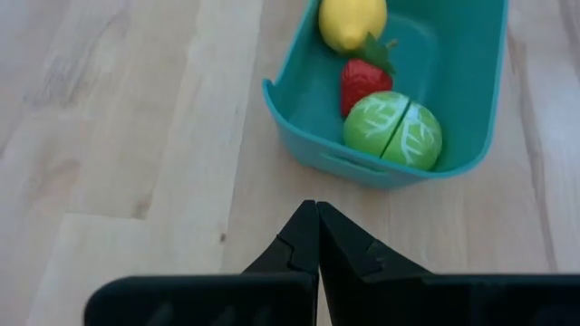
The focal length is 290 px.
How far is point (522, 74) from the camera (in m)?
0.208
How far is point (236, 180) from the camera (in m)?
0.173
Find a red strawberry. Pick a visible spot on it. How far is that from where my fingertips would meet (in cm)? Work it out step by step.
Where the fingertips would meet: at (319, 217), depth ~ 11.0 cm
Red strawberry: at (367, 71), depth ~ 16.8 cm
Ahead = object depth - fingertip depth = 16.8 - 11.0 = 5.8 cm
Right of the fingertips ~ 3.3 cm
Down from the fingertips ~ -7.4 cm
Straight-line distance = sqrt(ahead**2 + right**2 + down**2) = sqrt(5.8**2 + 3.3**2 + (-7.4)**2) = 10.0 cm
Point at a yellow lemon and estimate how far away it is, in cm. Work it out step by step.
Pixel: (351, 18)
Edge pixels: (319, 26), (384, 26)
Size in the image = 384 - 319 = 65 px
Physical size ~ 4.0 cm
Distance = focal length * physical size / size in the image = 290 * 4.0 / 65 = 17.8 cm
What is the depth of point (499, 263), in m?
0.165
